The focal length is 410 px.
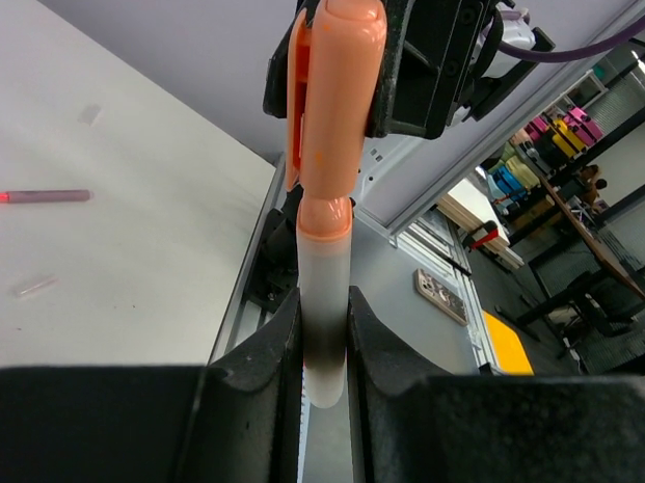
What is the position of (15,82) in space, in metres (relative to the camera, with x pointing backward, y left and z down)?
(-0.496, 0.373, -0.193)

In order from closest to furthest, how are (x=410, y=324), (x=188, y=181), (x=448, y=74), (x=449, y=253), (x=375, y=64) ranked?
(x=375, y=64) < (x=448, y=74) < (x=188, y=181) < (x=410, y=324) < (x=449, y=253)

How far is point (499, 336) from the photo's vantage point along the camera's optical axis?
1805mm

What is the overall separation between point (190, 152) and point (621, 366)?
4.361 meters

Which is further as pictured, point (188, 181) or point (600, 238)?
point (600, 238)

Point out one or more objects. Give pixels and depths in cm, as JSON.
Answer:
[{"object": "small pale cap", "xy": [36, 287], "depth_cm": 36.3}, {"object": "table", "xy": [145, 234], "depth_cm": 47.9}]

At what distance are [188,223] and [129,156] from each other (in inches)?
4.78

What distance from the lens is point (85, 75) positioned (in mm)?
590

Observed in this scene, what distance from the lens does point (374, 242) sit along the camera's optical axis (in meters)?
0.833

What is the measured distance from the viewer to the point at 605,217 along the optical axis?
4161 mm

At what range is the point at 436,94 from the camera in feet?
0.500

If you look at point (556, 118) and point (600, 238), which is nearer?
point (600, 238)

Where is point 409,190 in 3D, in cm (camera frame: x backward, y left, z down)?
(-85.7, -18.4, -10.7)

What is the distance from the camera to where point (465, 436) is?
0.031 meters

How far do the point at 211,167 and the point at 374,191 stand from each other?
356 mm

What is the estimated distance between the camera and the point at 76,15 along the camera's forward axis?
0.694 meters

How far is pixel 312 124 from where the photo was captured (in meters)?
0.085

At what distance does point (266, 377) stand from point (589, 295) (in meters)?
4.463
